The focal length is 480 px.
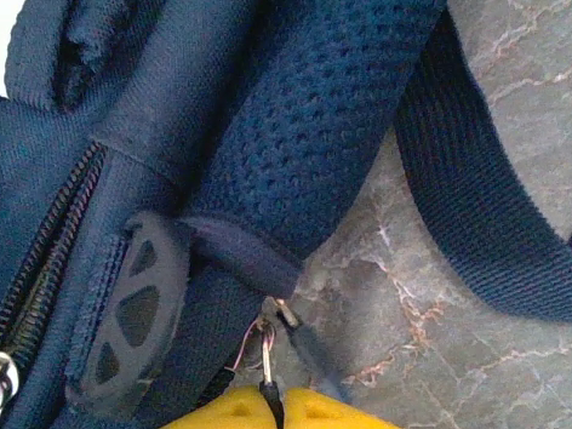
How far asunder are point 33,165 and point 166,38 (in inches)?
1.99

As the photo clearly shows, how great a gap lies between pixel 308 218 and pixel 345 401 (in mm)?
52

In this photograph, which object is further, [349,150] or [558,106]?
[558,106]

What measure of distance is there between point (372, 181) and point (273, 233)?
2.04 inches

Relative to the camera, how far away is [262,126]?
88mm

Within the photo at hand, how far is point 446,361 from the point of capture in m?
0.112

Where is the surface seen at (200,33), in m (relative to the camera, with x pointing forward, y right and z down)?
(0.098, -0.017, -0.037)

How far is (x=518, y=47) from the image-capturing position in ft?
0.417

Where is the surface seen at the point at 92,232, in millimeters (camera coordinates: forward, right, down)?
(98, -40, 4)

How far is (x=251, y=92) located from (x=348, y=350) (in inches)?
2.66

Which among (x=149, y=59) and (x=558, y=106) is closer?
(x=149, y=59)

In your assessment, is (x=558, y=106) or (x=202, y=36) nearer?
(x=202, y=36)

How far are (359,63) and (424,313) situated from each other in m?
0.063

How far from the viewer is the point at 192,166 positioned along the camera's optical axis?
0.102m

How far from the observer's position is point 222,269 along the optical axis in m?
0.085

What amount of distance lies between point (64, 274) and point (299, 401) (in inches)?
2.28

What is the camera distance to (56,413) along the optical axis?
0.099m

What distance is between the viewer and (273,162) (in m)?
0.086

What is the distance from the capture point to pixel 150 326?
0.229ft

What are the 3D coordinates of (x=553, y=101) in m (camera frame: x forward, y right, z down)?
(0.121, 0.068, -0.029)

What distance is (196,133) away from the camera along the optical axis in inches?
3.96
